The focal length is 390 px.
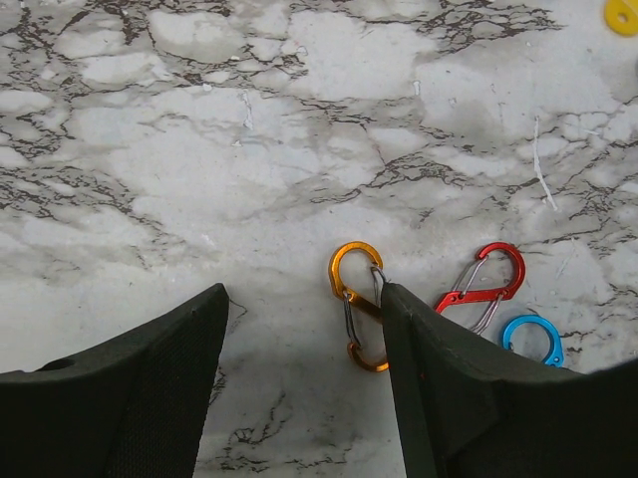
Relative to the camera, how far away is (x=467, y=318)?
0.526 ft

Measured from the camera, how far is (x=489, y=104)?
6.80 inches

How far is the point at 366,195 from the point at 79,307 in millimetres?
120

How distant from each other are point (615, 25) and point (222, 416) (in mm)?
246

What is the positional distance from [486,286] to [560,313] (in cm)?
3.5

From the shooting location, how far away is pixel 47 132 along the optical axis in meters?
0.15

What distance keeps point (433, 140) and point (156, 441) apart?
14.8 centimetres

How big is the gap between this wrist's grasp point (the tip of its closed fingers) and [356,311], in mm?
24

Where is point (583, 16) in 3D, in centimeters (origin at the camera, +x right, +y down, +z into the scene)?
(12.3, -10.8, 18.2)

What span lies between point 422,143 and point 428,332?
9.9cm

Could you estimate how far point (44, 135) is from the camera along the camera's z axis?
15.3cm

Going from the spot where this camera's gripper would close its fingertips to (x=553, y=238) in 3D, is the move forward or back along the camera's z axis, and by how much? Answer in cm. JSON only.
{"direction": "forward", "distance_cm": 1.9}

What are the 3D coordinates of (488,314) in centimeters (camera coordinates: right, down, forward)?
(6.9, 2.9, 16.1)

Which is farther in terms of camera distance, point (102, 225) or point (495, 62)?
point (495, 62)

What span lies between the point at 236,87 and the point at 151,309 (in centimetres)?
9.7

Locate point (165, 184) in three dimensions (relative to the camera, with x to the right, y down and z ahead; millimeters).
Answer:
(-63, -24, 156)

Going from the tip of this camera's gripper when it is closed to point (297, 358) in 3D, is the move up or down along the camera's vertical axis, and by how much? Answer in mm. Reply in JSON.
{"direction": "down", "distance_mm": 26}

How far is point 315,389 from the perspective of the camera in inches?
5.98

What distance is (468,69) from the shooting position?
17.4 cm

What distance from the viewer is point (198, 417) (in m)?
0.11

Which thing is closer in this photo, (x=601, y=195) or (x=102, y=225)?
(x=102, y=225)

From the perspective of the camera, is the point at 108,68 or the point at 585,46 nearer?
the point at 108,68

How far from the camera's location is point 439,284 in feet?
0.53

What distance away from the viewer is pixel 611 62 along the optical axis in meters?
0.18

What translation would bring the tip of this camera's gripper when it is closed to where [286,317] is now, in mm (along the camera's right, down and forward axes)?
(-7, 10, 5)
